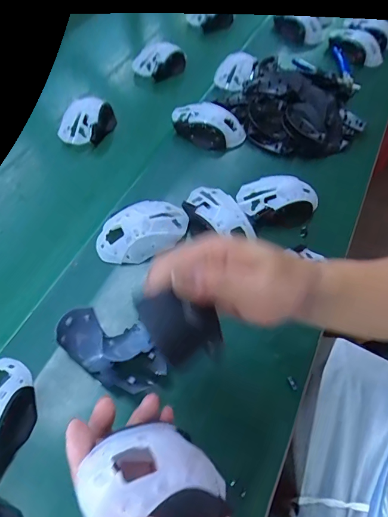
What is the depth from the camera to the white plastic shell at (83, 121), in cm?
58.7
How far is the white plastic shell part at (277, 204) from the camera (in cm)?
49.7
